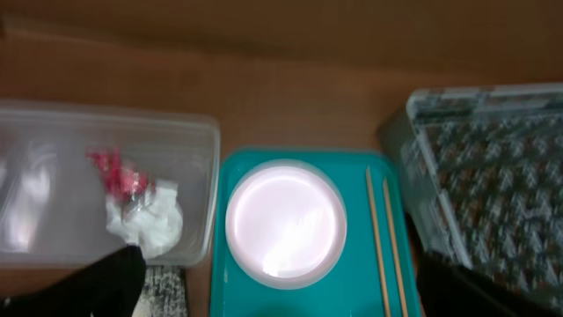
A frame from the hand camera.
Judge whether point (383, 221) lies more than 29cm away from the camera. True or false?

true

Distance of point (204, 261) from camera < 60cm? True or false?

true

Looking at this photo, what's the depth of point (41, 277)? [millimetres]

389mm

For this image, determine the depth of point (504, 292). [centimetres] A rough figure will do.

6cm

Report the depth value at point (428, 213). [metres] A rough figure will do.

0.43m

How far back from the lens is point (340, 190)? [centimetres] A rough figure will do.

49cm

